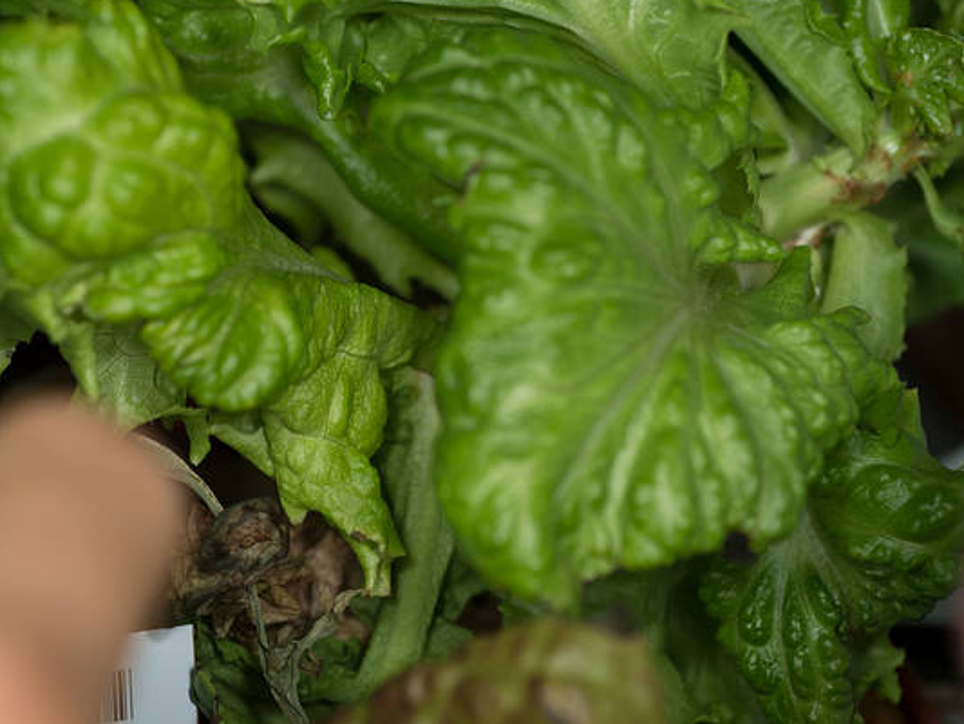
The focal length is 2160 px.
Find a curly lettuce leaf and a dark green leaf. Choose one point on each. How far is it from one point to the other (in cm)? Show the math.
Curly lettuce leaf: pixel (147, 252), depth ≈ 31.2 cm
Dark green leaf: pixel (610, 323), depth ≈ 30.0 cm
Gap in the image plane ≈ 6.6 cm
Depth gap = 31.2 - 30.0 = 1.2 cm
Total distance = sqrt(gap in the image plane^2 + depth gap^2) = sqrt(6.6^2 + 1.2^2) = 6.7 cm
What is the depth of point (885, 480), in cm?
35.2
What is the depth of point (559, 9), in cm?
35.3
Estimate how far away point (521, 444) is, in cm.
29.2
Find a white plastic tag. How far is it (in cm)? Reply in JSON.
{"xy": [154, 717], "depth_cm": 37.2}
